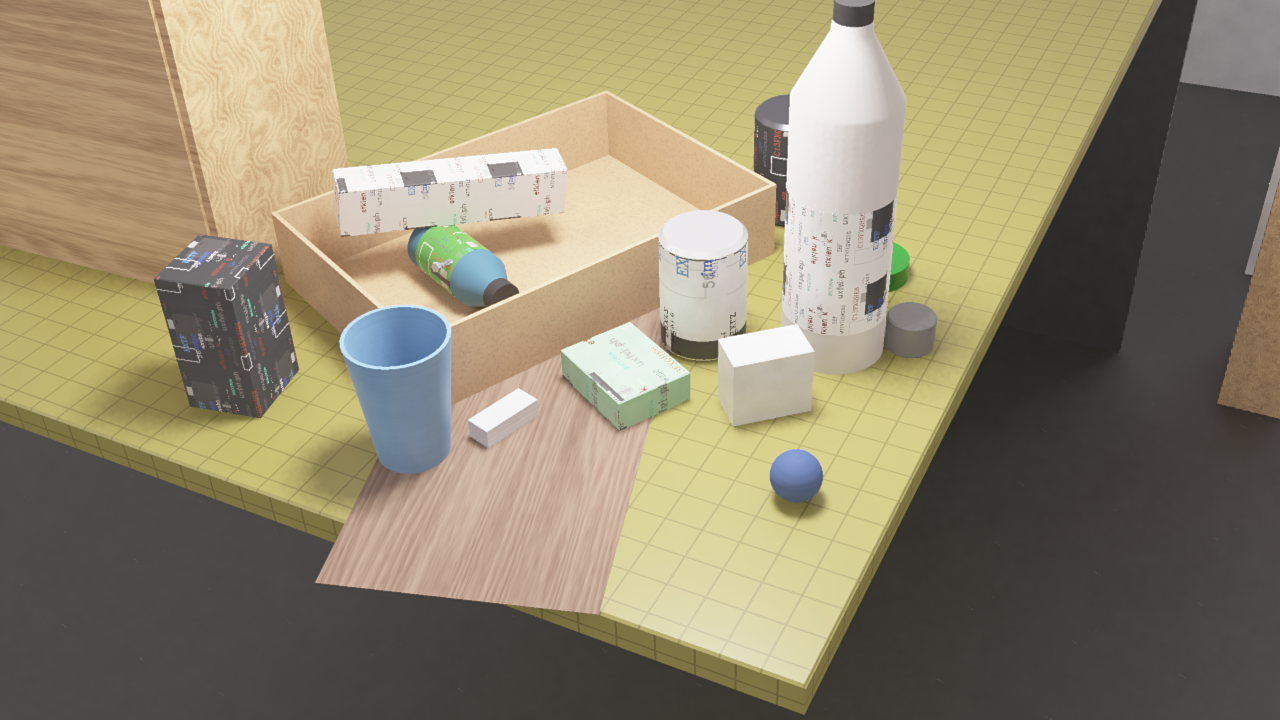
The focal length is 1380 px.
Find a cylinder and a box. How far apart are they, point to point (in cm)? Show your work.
Cylinder: pixel (910, 330), depth ≈ 115.1 cm
Box: pixel (765, 375), depth ≈ 108.1 cm
Offset in the image plane ≈ 13.3 cm
Depth offset = 115.1 − 108.1 = 7.0 cm
Straight-line distance = √(offset in the image plane² + depth offset²) = √(13.3² + 7.0²) = 15.0 cm
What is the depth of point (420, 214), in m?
1.244
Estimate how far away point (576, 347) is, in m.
1.147
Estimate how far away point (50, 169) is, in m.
1.266
